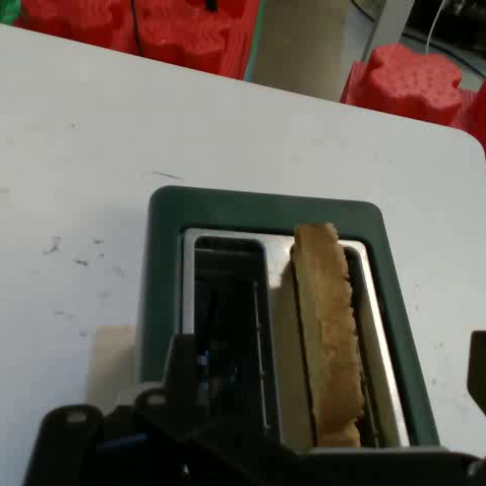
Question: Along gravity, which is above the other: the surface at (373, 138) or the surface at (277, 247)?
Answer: The surface at (277, 247) is higher.

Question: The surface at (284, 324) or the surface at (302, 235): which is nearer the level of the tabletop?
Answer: It's the surface at (284, 324).

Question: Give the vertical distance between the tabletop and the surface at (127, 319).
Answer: It's 0 millimetres up.

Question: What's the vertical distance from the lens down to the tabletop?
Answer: The camera is at 403 millimetres.

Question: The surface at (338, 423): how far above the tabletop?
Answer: It's 193 millimetres up.

